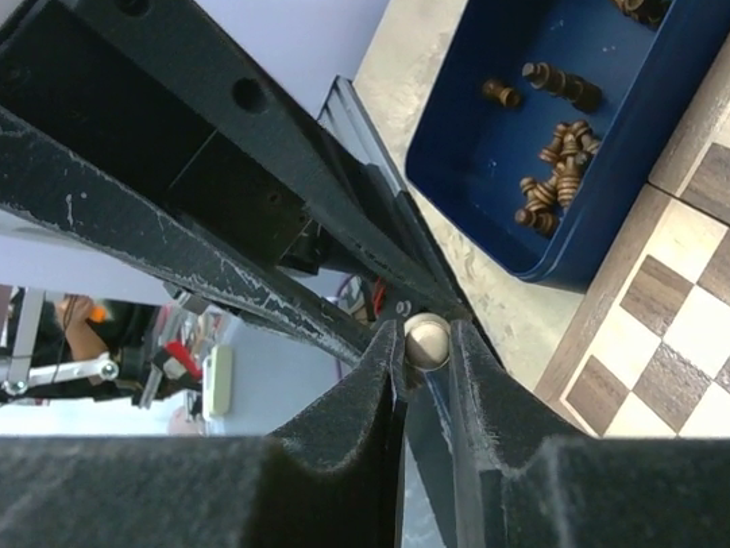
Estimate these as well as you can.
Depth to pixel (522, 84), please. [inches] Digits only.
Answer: 16
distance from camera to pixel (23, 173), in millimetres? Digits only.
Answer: 146
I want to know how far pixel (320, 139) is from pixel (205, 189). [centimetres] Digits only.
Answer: 4
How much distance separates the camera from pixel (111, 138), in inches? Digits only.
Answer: 6
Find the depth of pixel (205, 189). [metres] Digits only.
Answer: 0.18
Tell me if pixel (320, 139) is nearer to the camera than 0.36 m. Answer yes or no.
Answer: Yes.
